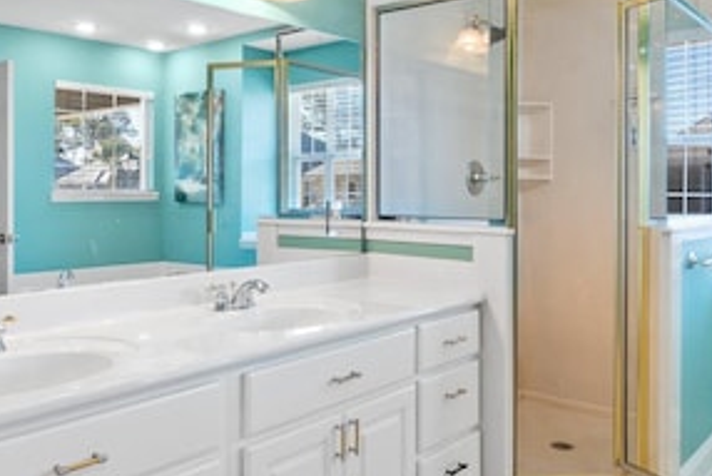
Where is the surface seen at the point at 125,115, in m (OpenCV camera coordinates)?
(-0.71, -0.39, 2.15)

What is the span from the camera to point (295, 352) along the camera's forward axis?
72.7 inches

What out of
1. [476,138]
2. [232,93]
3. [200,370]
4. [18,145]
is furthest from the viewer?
[476,138]

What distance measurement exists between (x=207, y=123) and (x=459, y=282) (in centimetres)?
112

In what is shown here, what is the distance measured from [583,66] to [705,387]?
1.78 meters

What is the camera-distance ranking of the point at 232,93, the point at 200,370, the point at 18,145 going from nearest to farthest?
1. the point at 200,370
2. the point at 18,145
3. the point at 232,93

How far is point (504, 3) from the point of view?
8.89 ft

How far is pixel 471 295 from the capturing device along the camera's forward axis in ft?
8.47

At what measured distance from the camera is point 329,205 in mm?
2856

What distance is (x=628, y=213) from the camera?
2.79 m

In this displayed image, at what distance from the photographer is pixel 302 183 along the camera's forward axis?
9.00ft

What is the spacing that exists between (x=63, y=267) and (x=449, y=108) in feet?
5.76

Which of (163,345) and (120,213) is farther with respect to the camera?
(120,213)

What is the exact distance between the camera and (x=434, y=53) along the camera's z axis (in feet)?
9.86

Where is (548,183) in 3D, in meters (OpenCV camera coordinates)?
(1.08, -0.32, 3.83)

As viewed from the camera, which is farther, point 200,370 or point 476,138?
point 476,138

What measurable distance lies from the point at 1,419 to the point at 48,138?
99 cm

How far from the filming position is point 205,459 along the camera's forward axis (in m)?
1.64

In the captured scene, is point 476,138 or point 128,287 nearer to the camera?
point 128,287

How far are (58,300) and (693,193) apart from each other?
2321mm

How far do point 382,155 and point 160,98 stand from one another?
1098 millimetres

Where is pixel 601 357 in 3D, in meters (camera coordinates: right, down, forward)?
(1.25, 0.59, 3.56)

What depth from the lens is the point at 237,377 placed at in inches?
67.4
